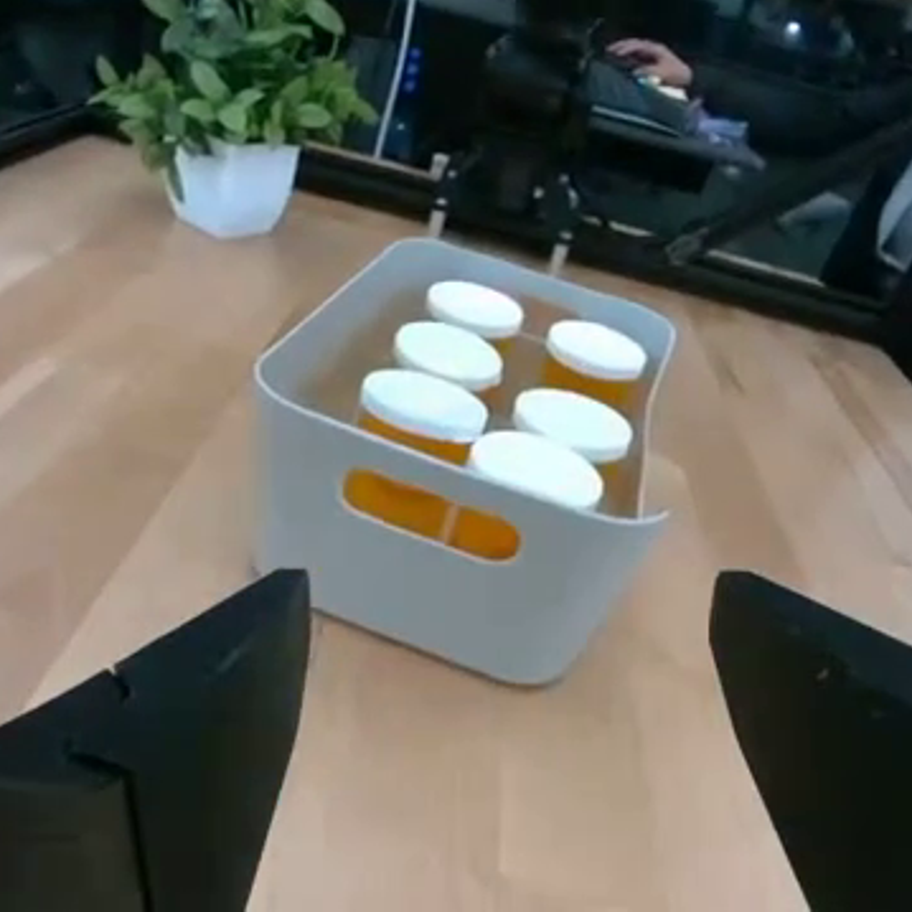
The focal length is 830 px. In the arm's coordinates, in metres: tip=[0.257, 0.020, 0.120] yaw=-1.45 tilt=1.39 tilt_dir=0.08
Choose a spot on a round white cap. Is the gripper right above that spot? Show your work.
Round white cap: at (412, 400)
Spot straight below the gripper: below the image
Offset right in the image: about 0.003 m
Offset up in the image: about 0.177 m
Image right, in the arm's axes = (cos(yaw), sin(yaw)) = (cos(-1.45), sin(-1.45)) = (0.121, -0.993)
Image up, in the arm's axes = (-sin(yaw), cos(yaw)) = (0.993, 0.121)
Move = offset right * image right + offset up * image up = 0.003 * (0.121, -0.993) + 0.177 * (0.993, 0.121) = (0.176, 0.018) m
Goal = tip + move = (0.257, 0.020) + (0.176, 0.018) = (0.433, 0.038) m
Distance to move = sqrt(0.176^2 + 0.018^2) = 0.177 m
Lined up (within 0.02 m)? 0.177 >= 0.02, so no
